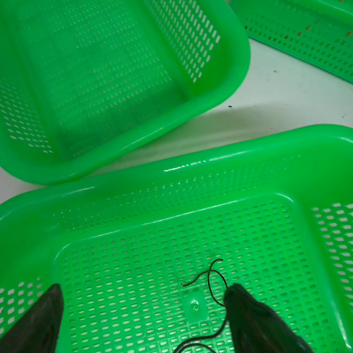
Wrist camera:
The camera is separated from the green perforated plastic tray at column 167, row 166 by 7.2 inches.
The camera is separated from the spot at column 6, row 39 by 10.9 inches.
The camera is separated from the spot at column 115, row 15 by 12.8 inches.
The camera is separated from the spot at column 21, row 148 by 7.3 inches.
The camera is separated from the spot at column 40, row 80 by 11.1 inches.
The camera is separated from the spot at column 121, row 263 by 9.5 inches.
